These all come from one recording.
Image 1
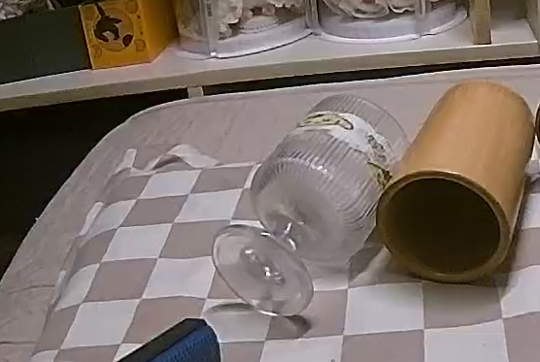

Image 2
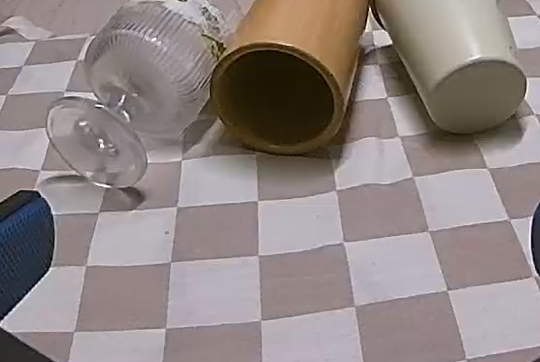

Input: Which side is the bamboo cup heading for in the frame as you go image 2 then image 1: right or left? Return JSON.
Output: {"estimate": "right"}
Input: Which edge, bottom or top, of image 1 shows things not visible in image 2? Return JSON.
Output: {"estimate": "top"}
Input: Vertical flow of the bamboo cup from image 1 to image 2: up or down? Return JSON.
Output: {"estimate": "up"}
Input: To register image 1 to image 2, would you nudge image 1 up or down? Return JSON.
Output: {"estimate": "up"}
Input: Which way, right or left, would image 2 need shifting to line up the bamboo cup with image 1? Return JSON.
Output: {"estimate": "right"}
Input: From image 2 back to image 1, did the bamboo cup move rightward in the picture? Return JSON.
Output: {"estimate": "yes"}
